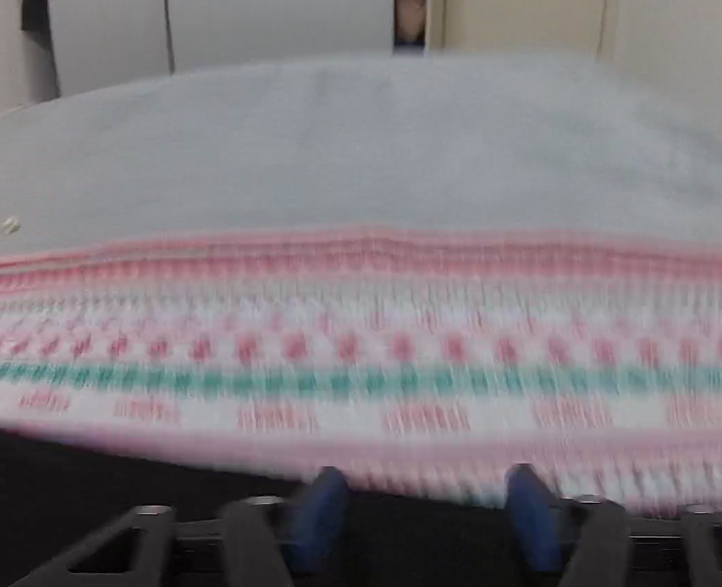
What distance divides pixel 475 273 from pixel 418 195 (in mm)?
116

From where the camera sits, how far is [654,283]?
0.265 metres

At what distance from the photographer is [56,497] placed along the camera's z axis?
174mm

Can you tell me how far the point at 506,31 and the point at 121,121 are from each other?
1649 millimetres

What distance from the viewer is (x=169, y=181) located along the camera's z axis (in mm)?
449

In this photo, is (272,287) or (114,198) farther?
(114,198)

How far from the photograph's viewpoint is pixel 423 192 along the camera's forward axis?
1.247 ft

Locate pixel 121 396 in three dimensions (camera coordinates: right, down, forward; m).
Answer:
(-0.111, 0.044, 0.219)

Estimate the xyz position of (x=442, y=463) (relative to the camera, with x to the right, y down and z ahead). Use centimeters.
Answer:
(2.8, 6.0, 17.7)

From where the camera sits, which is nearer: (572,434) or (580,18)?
(572,434)

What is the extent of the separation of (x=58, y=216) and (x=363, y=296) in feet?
1.084

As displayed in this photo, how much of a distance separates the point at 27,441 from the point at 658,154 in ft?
1.862

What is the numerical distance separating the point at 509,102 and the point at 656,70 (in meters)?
1.393

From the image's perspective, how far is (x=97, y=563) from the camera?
70 millimetres

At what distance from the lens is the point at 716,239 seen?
1.023ft

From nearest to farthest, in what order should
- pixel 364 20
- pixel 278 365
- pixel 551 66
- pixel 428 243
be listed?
pixel 278 365 → pixel 428 243 → pixel 551 66 → pixel 364 20

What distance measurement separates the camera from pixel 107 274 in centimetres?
31.6

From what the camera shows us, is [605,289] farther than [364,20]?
No

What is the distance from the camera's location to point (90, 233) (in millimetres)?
376

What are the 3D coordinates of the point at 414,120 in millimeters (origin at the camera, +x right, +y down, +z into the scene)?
(55, -191, 551)

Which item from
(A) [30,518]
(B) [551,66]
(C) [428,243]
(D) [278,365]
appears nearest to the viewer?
(A) [30,518]

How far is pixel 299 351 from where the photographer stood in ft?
0.775

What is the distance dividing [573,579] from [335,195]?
0.345 meters
